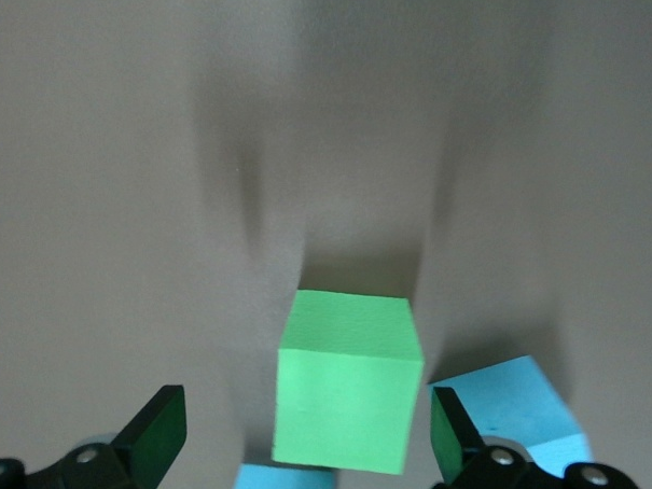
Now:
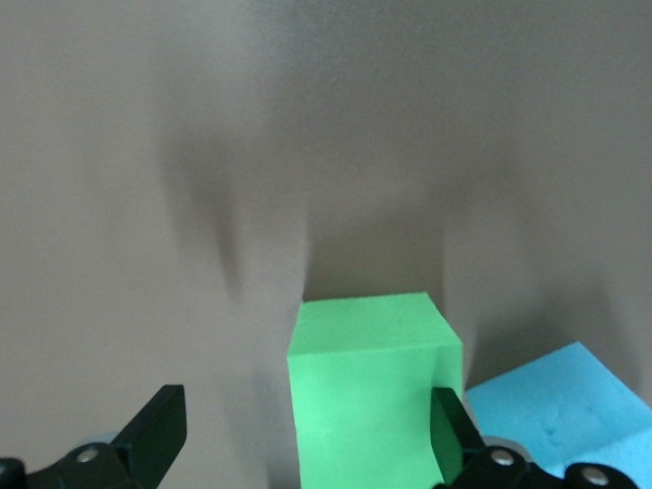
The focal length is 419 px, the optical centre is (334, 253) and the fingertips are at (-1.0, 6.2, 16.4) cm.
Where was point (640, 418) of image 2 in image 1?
[566, 425]
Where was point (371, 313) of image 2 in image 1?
[355, 315]
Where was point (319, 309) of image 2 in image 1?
[312, 301]
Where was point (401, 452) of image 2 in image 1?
[359, 435]
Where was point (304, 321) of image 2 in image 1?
[297, 312]
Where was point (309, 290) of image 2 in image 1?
[305, 280]
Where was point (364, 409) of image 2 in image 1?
[336, 399]
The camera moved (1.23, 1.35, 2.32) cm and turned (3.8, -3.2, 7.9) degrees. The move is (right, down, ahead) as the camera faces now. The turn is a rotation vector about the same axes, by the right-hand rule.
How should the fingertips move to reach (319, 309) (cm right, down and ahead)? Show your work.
In image 1: (312, 301)
Lens distortion: small
Without the rotation = (312, 301) rotated by (-3.8, 3.2, -7.9) degrees = (344, 330)
Shift in x = 344 − 319 = 25 px
Pixels from centre = 344 − 334 = 10 px
Depth = (focal length × move right − pixels from centre × move ahead) / shift = (419 × 1.23 − 10 × 2.32) / 25 = (515.37 − 23.2) / 25 = 492.17 / 25 = 19.7 cm
Right of the camera = (x − centre x) × depth / focal length = (319 − 334) × 19.7 / 419 = -0.7 cm
Down from the camera = (y − centre y) × depth / focal length = (309 − 253) × 19.7 / 419 = 2.6 cm
From the fingertips = (right, down, depth) − fingertips = (-0.7, 2.6, 19.7) − (-1.0, 6.2, 16.4) = (0.3, -3.6, 3.3) cm
Between the fingers? no
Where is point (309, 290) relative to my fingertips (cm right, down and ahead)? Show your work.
In image 1: (305, 280)
Lens distortion: small
Without the rotation = (305, 280) rotated by (-3.8, 3.2, -7.9) degrees = (334, 310)
Shift in x = 334 − 309 = 25 px
Pixels from centre = 334 − 334 = 0 px
Depth = (focal length × move right − pixels from centre × move ahead) / shift = (419 × 1.23 − 0 × 2.32) / 25 = (515.37 − 0) / 25 = 515.37 / 25 = 20.6 cm
Right of the camera = (x − centre x) × depth / focal length = (309 − 334) × 20.6 / 419 = -1.2 cm
Down from the camera = (y − centre y) × depth / focal length = (290 − 253) × 20.6 / 419 = 1.8 cm
From the fingertips = (right, down, depth) − fingertips = (-1.2, 1.8, 20.6) − (-1.0, 6.2, 16.4) = (-0.2, -4.4, 4.2) cm
Between the fingers? no
